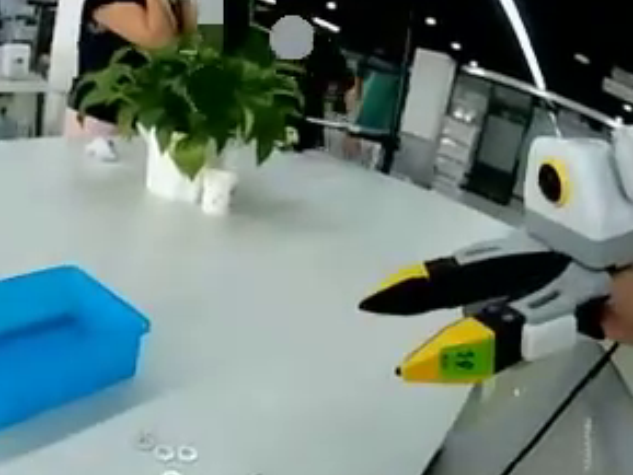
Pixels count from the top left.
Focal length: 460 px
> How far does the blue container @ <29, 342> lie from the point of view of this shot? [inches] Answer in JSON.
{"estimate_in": 13.0}
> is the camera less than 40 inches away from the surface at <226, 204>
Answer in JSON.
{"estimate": true}
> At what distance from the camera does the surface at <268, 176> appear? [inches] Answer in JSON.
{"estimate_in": 48.9}
